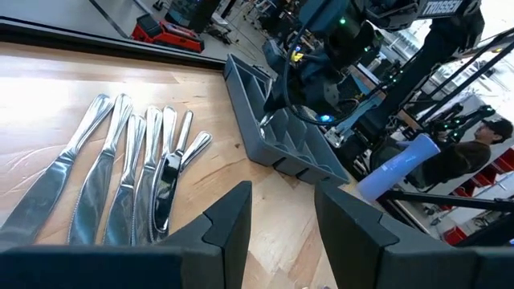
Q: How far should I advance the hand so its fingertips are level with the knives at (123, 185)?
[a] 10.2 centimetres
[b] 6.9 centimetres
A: a
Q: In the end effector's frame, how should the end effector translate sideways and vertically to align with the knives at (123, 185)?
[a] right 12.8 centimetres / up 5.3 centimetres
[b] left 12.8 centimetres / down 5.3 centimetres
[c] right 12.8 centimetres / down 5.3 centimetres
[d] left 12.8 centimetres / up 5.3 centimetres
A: b
